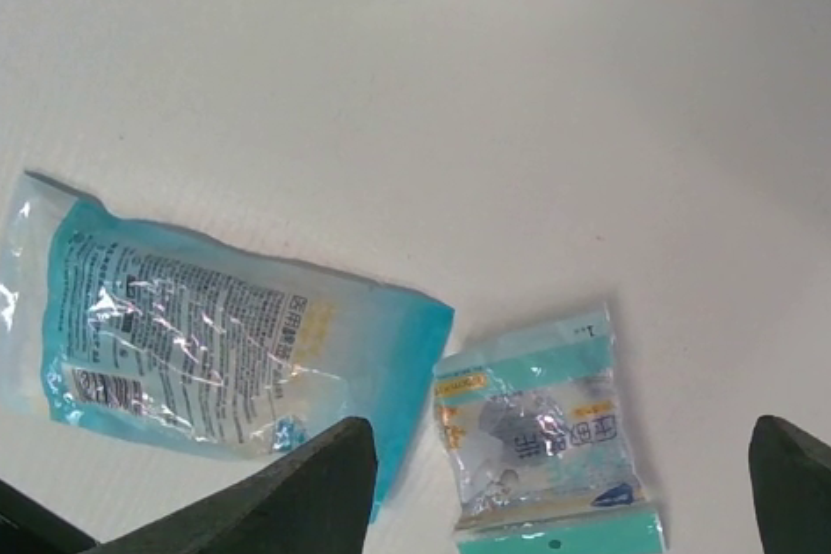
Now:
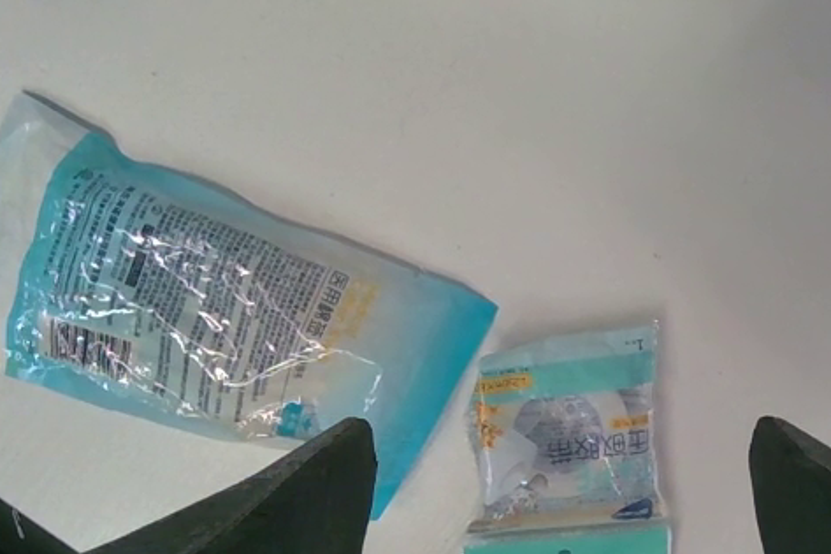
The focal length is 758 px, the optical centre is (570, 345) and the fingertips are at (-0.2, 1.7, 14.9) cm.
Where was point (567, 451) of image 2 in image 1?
[534, 444]
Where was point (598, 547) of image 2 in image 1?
[587, 536]
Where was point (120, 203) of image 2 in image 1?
[106, 259]
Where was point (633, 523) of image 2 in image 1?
[615, 509]
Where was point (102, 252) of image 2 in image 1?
[98, 305]
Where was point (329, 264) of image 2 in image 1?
[288, 290]
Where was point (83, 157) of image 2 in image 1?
[75, 223]
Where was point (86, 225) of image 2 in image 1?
[83, 283]
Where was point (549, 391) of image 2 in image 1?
[506, 387]
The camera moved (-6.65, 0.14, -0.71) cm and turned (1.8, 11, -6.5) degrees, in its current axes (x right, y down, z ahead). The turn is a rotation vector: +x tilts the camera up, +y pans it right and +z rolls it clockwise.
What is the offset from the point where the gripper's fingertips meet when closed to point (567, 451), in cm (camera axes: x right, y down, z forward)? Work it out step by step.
Match in image 1: (534, 444)
Lens distortion: small
With the camera's turn undone = (534, 444) rotated by (-1.8, -11, 6.5) degrees = (372, 458)
Parallax in x = 372 − 567 = -195 px
Pixels from centre = 372 − 570 = -198 px
Depth = (focal length × move right − pixels from centre × move ahead) / parallax = (758 × (-6.65) − (-198) × (-0.71)) / (-195) = (-5040.7 − 140.58) / (-195) = -5181.28 / (-195) = 26.6 cm
Right of the camera = (x − centre x) × depth / focal length = (567 − 570) × 26.6 / 758 = -0.1 cm
Down from the camera = (y − centre y) × depth / focal length = (451 − 345) × 26.6 / 758 = 3.7 cm
From the fingertips = (right, down, depth) − fingertips = (-0.1, 3.7, 26.6) − (-0.2, 1.7, 14.9) = (0.1, 2.0, 11.7) cm
Between the fingers? no
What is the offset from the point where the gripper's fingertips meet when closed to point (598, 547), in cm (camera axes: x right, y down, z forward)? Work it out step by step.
Match in image 1: (587, 536)
Lens distortion: small
With the camera's turn undone = (587, 536) rotated by (-1.8, -11, 6.5) degrees = (416, 557)
Parallax in x = 416 − 598 = -182 px
Pixels from centre = 416 − 570 = -154 px
Depth = (focal length × move right − pixels from centre × move ahead) / parallax = (758 × (-6.65) − (-154) × (-0.71)) / (-182) = (-5040.7 − 109.34) / (-182) = -5150.04 / (-182) = 28.3 cm
Right of the camera = (x − centre x) × depth / focal length = (598 − 570) × 28.3 / 758 = 1.0 cm
Down from the camera = (y − centre y) × depth / focal length = (547 − 345) × 28.3 / 758 = 7.5 cm
From the fingertips = (right, down, depth) − fingertips = (1.0, 7.5, 28.3) − (-0.2, 1.7, 14.9) = (1.2, 5.8, 13.4) cm
Between the fingers? no
